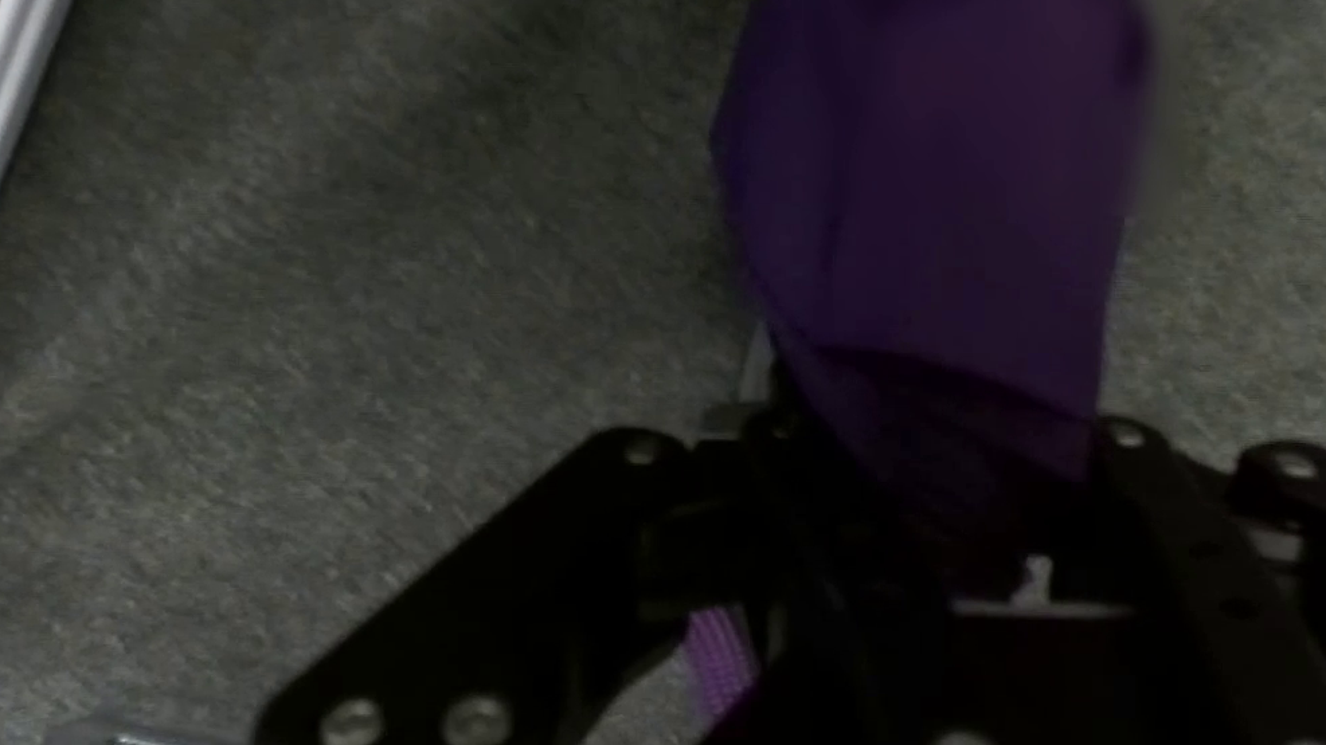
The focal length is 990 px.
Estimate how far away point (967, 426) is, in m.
0.115
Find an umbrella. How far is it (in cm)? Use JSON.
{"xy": [941, 157], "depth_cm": 10.8}
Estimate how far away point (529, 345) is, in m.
0.169
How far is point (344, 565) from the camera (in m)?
0.176
